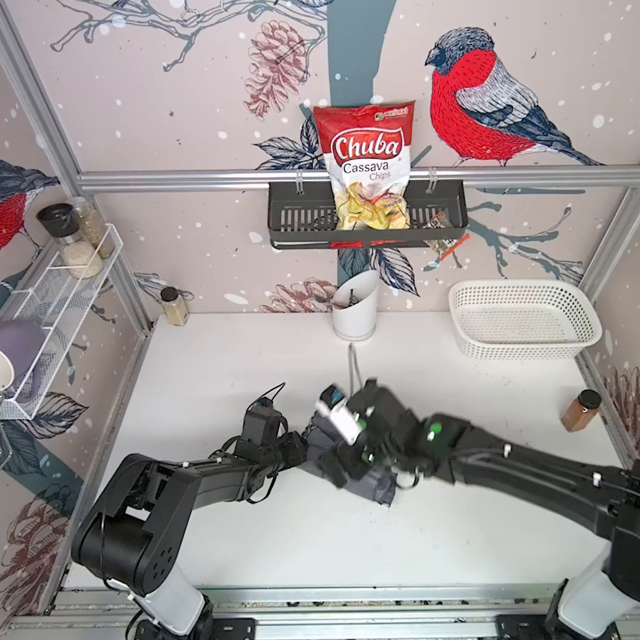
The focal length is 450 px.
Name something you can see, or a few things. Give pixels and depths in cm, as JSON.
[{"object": "small yellow spice jar", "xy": [175, 304], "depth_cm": 118.2}, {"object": "white perforated plastic basket", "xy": [495, 319], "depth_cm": 123.1}, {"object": "black lid spice jar", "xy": [62, 221], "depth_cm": 79.1}, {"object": "red Chuba chips bag", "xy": [367, 150], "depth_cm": 82.1}, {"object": "red handled brush", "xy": [435, 265], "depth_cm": 117.8}, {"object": "clear glass jar", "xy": [93, 229], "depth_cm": 86.7}]
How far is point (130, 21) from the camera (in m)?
0.761
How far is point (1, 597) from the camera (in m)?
0.759
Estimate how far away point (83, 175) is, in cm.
94.4
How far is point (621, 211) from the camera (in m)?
1.020
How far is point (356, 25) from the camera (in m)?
0.783
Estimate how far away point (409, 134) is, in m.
0.836
